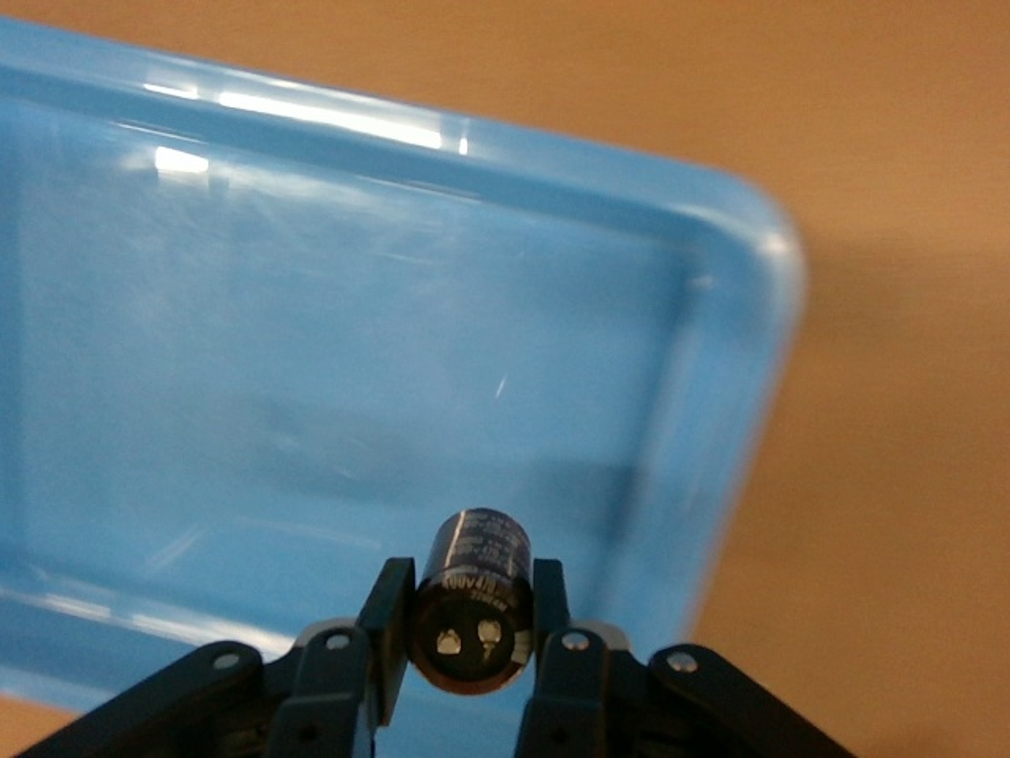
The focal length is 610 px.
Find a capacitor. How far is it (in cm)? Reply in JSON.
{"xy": [471, 619], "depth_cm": 13.9}
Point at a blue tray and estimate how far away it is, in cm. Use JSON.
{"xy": [313, 322], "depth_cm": 23.8}
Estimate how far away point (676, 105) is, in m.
0.209
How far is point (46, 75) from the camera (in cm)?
21.3
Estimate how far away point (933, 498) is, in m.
0.238
